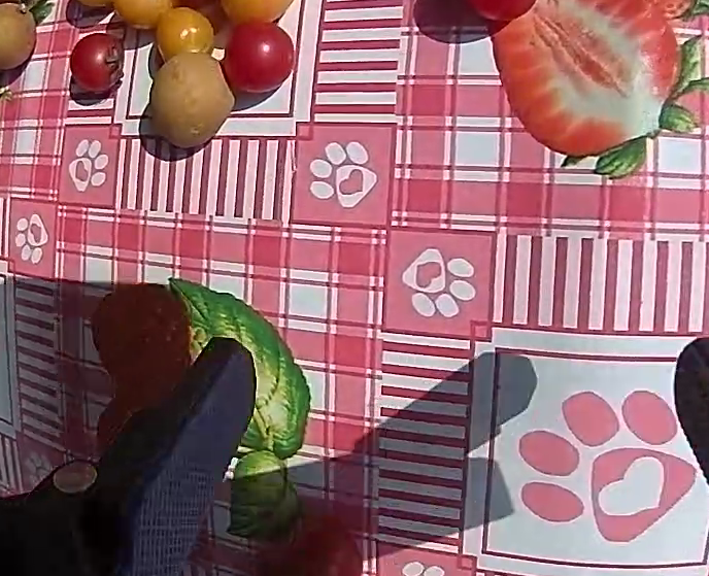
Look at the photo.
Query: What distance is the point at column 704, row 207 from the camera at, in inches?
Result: 5.7 inches
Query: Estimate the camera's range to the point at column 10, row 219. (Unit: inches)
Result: 9.0 inches
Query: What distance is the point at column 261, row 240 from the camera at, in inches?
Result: 7.4 inches
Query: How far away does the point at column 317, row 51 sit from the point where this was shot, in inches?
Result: 7.0 inches
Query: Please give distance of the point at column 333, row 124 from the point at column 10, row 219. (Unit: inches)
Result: 5.7 inches
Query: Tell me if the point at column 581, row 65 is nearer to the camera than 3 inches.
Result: nope
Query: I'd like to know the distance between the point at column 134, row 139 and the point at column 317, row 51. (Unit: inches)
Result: 2.9 inches
